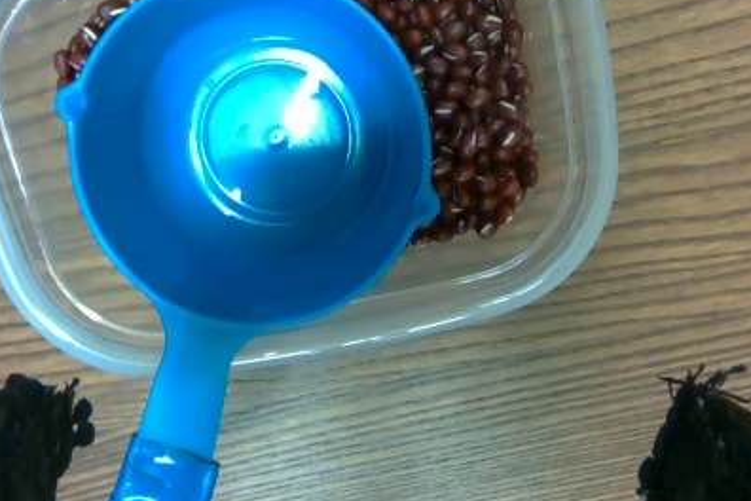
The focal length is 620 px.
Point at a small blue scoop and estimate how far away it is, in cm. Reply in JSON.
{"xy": [243, 107], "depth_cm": 18.1}
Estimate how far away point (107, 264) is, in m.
0.230
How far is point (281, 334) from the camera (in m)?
0.161
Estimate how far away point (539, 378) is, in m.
0.244
